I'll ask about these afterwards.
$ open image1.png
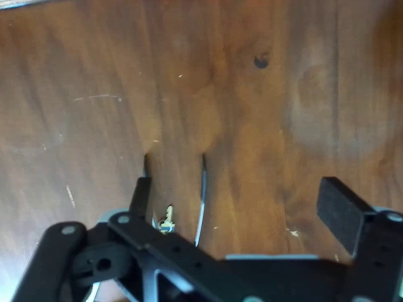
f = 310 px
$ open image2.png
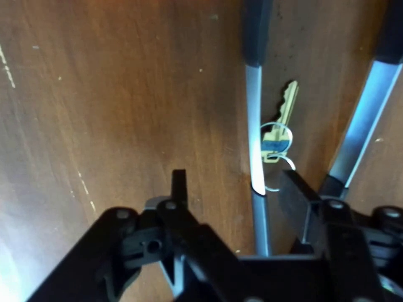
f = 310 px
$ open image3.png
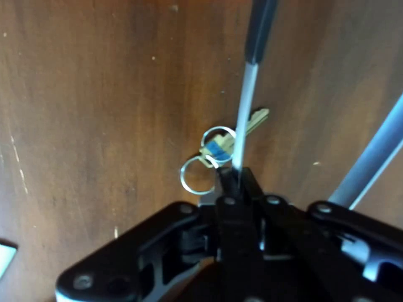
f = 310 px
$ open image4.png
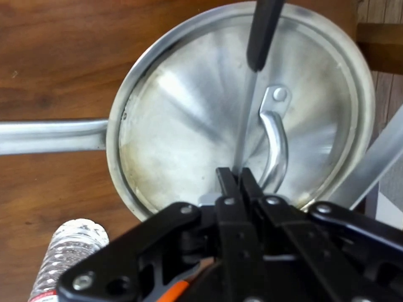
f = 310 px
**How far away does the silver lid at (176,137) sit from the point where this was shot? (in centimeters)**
Approximately 18.1 cm.

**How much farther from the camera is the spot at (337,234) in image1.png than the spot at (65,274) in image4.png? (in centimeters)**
6.4 cm.

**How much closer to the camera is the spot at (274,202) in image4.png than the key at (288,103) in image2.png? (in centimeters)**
5.4 cm.

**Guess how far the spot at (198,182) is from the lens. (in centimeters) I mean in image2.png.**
Approximately 19.2 cm.

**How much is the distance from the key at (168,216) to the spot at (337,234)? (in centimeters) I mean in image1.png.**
Approximately 34.7 cm.

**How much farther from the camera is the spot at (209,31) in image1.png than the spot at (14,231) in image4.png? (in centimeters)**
5.2 cm.

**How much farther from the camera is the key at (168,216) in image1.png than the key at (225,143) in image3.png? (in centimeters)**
27.9 cm.

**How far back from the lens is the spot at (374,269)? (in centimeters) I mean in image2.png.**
Approximately 8.4 cm.

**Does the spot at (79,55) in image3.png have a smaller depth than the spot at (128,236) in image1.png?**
No.

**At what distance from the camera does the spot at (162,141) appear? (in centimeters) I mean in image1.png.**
Approximately 43.6 cm.

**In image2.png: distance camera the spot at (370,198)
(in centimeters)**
Approximately 23.3 cm.

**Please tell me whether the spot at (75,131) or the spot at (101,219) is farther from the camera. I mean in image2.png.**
The spot at (75,131).

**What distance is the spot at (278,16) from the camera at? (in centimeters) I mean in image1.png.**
Approximately 39.6 cm.

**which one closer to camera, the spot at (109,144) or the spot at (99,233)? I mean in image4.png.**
The spot at (109,144).

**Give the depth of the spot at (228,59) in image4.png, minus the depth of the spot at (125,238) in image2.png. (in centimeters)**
6.1 cm.

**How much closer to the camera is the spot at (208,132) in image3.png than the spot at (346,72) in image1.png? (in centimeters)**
23.4 cm.

